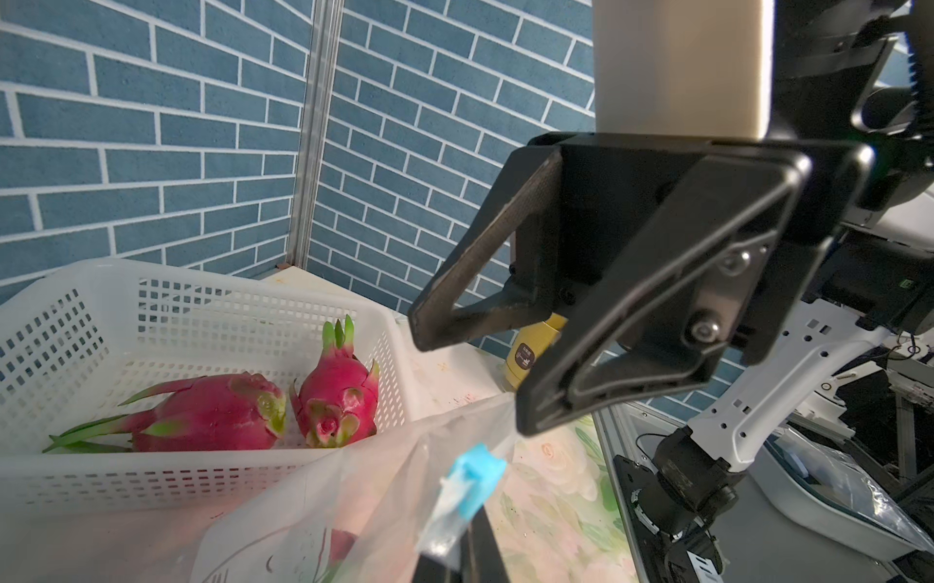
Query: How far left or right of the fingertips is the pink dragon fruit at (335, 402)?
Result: Roughly 12.4 cm left.
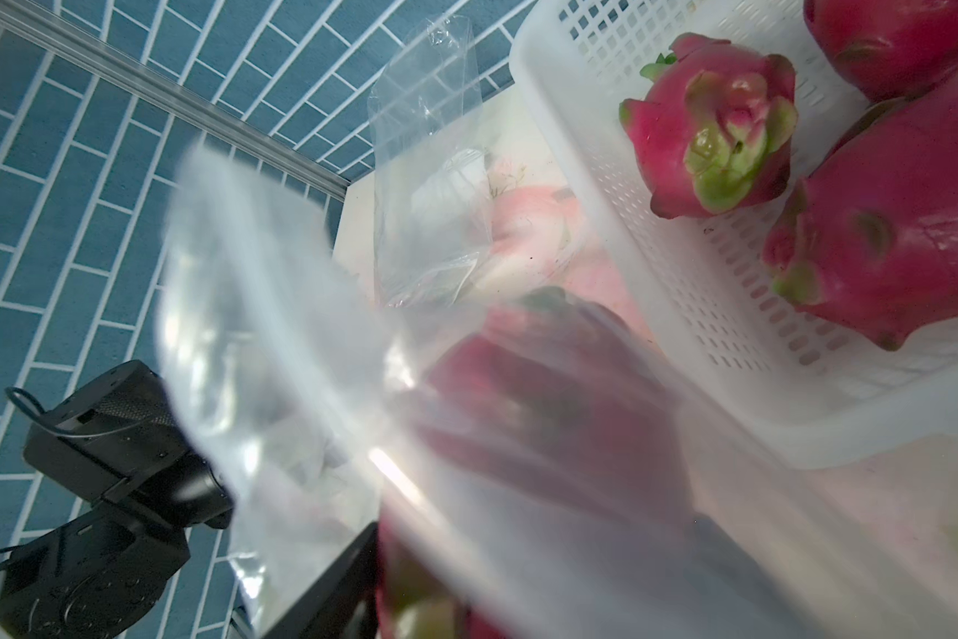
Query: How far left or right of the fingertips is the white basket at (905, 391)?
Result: Roughly 12.6 cm right.
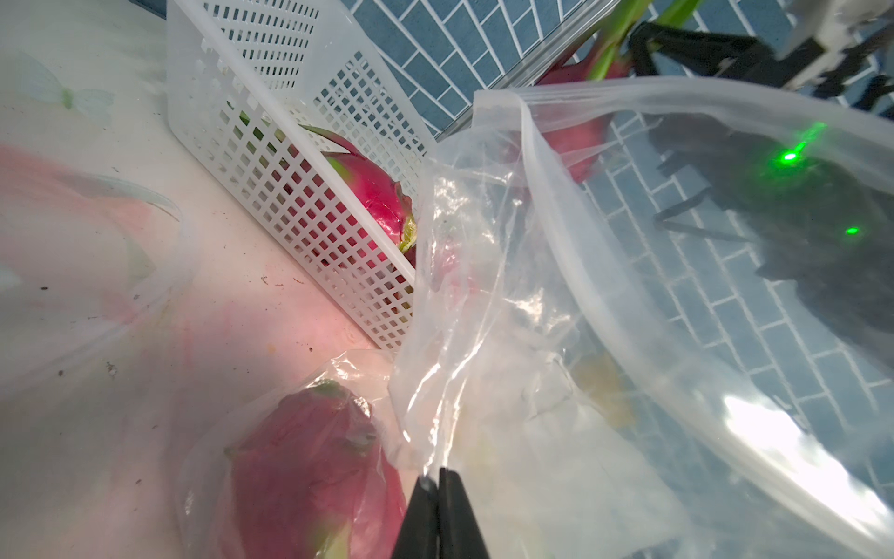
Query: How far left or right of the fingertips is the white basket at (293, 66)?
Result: Roughly 15.5 cm left.
